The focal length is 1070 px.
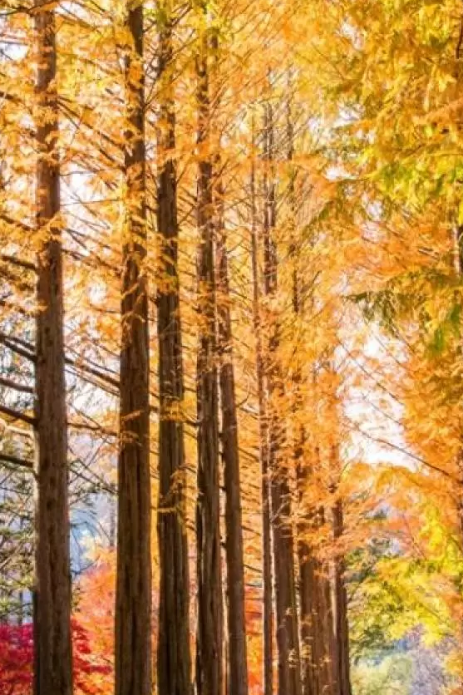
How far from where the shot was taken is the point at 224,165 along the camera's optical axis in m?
18.2

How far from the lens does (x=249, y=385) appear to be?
25.8m

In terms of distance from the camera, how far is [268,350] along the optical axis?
24.1 metres

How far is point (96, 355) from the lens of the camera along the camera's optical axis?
15.5m

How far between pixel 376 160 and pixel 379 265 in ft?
23.7

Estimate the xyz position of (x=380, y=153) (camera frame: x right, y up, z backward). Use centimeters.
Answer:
(82, 107, -585)

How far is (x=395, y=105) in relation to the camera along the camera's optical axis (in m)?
6.42

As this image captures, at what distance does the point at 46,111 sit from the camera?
11.2 metres

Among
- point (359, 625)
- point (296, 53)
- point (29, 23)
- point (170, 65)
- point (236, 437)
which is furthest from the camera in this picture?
point (359, 625)

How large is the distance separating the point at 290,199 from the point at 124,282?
38.3ft

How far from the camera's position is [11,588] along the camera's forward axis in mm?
27702

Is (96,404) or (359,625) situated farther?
(359,625)

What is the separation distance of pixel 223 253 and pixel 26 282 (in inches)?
315

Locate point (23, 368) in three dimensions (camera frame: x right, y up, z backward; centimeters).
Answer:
(-465, -47, -2392)

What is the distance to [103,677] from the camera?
3479 cm

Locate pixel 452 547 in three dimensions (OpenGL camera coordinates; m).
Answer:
(2.77, -2.50, -13.64)

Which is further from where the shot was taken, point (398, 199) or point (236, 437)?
point (236, 437)

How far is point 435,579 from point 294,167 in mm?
24499

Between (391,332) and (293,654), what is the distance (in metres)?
22.7

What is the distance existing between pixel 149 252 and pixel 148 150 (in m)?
3.50

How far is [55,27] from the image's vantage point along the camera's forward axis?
11617 millimetres

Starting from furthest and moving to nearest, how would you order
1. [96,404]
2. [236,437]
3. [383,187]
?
[236,437]
[96,404]
[383,187]
